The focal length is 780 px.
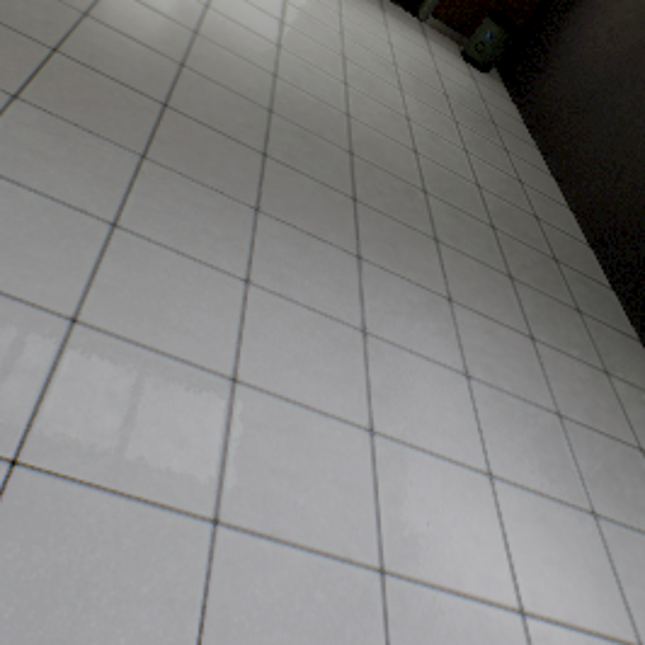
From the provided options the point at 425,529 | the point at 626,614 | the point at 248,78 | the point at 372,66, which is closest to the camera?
the point at 425,529

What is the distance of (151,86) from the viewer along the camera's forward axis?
3.60 meters

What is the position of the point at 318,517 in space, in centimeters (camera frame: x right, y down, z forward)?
(1, 52, 236)

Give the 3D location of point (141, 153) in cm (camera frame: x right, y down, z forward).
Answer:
(-71, -69, 317)

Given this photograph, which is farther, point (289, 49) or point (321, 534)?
point (289, 49)

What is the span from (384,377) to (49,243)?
1.23 m

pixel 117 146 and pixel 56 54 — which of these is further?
pixel 56 54

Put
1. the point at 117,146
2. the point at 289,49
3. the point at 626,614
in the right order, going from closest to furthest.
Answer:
the point at 626,614, the point at 117,146, the point at 289,49

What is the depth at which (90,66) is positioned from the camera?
11.3 ft

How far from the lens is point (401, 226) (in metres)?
3.93

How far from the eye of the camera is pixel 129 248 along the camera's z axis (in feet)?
8.99

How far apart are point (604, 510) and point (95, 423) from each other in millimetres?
1962

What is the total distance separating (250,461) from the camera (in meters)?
2.37

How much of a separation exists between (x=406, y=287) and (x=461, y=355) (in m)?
0.40

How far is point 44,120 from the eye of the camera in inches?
118

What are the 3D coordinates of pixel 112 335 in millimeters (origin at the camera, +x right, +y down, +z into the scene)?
(-589, 10, 2435)

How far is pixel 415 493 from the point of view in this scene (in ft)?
8.62

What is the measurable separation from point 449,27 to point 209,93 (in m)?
4.67

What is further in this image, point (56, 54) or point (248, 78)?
point (248, 78)

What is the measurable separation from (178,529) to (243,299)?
948 mm

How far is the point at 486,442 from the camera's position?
3.01 m

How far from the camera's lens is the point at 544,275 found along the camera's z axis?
14.6 ft

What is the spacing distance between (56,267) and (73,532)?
858mm
